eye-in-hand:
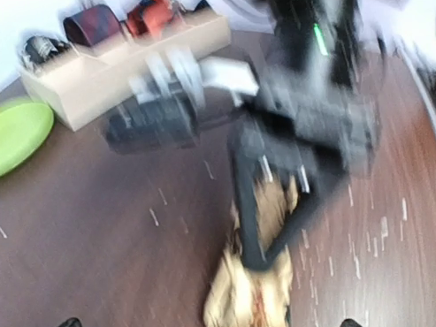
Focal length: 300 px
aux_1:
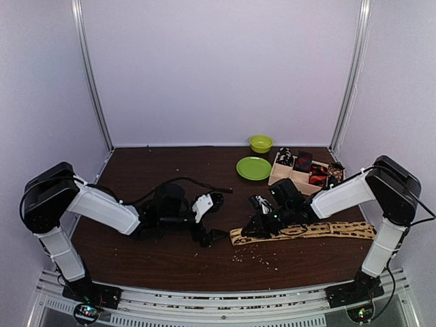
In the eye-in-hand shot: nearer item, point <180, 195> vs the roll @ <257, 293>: The roll @ <257, 293>.
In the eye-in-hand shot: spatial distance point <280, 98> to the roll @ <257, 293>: 11 cm.
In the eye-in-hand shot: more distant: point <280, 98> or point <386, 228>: Point <386, 228>.
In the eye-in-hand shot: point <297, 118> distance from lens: 13 cm.
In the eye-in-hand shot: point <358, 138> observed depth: 13 cm.
